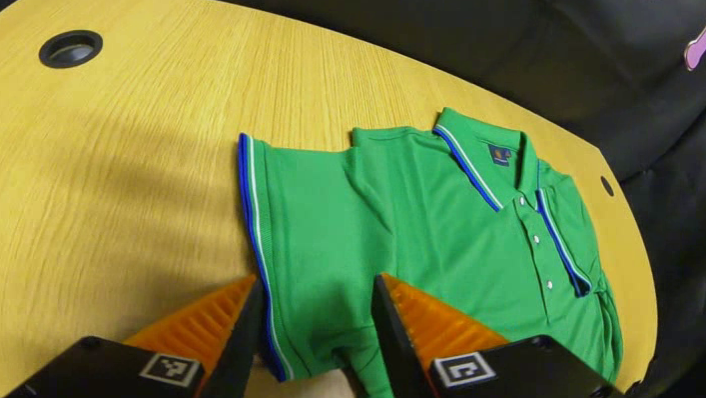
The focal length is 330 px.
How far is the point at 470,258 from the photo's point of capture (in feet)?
0.71

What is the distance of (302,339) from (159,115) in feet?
0.52

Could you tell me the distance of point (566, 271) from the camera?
0.884 feet

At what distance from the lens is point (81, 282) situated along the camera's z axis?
0.09 metres

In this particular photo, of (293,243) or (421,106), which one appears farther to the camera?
(421,106)

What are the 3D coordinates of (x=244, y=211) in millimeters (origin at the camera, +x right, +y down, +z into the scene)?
(-54, 8, 153)

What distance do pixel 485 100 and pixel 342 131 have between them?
266mm

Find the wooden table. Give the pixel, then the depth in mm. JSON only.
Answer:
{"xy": [89, 187], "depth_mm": 116}

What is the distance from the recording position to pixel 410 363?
0.287 feet

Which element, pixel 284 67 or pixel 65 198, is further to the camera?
pixel 284 67

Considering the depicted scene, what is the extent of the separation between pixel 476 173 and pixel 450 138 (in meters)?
0.04

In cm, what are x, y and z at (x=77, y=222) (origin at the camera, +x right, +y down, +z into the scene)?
(-12.3, 1.8, 10.5)

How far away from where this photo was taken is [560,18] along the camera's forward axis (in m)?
0.29

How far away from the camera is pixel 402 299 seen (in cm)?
12.8

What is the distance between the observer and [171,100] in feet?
0.54

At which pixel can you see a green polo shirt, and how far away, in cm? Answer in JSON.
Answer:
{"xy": [458, 227], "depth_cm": 22.8}

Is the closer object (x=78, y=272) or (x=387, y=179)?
(x=78, y=272)

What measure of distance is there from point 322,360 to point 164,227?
0.10 metres

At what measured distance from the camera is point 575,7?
272mm
